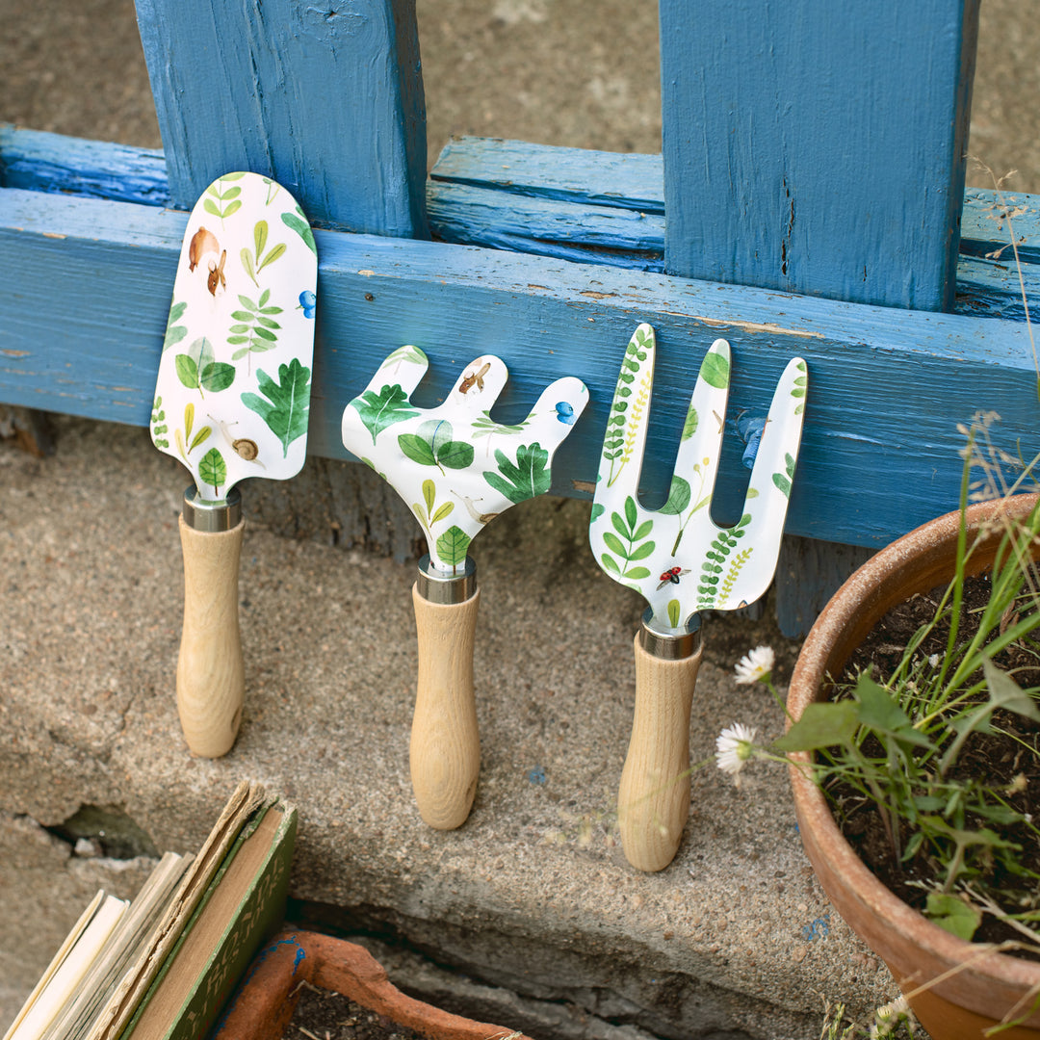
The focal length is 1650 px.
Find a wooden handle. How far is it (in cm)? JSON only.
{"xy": [444, 713], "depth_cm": 78.4}
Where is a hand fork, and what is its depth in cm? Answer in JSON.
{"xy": [685, 570], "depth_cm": 74.5}
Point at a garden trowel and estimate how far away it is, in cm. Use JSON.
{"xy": [230, 414], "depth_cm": 80.5}
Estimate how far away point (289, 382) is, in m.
0.812
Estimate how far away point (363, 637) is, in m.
0.914
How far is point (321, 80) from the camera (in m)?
0.772
